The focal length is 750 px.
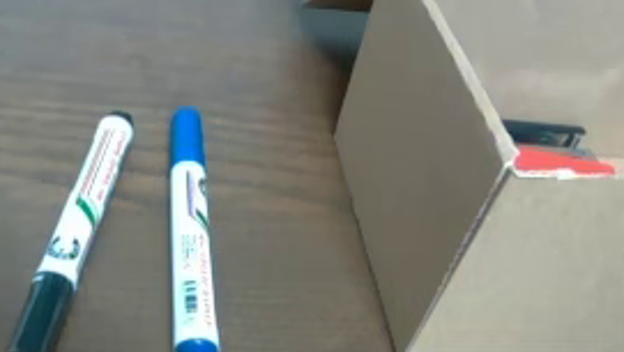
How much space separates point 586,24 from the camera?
0.36 metres

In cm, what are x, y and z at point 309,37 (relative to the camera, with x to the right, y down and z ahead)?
(-0.3, -7.8, 44.4)

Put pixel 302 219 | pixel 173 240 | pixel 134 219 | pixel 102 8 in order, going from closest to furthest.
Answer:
1. pixel 173 240
2. pixel 134 219
3. pixel 302 219
4. pixel 102 8

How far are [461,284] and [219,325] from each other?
8.9cm

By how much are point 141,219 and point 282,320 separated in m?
0.07

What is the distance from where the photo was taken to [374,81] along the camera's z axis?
32.3cm

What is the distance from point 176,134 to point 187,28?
112 mm

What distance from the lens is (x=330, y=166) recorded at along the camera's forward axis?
0.36 metres

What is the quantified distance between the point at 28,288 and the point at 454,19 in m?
0.21

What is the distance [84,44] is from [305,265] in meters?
0.18

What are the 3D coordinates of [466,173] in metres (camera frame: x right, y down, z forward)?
(0.047, 0.000, 0.240)

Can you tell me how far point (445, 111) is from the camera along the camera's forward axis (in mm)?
257

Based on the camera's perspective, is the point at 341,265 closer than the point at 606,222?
No

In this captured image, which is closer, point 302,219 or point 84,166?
point 84,166

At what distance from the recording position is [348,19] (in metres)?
0.47

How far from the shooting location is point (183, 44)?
41.3cm

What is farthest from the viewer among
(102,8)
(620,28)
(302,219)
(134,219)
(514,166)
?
(102,8)

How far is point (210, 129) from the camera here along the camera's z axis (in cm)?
36.3

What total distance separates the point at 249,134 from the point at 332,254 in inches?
3.23

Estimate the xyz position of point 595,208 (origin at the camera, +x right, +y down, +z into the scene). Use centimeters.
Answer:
(8.2, 1.0, 22.9)

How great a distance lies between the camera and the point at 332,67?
1.397 ft

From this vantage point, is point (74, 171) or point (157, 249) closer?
point (157, 249)

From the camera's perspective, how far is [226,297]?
28.6cm
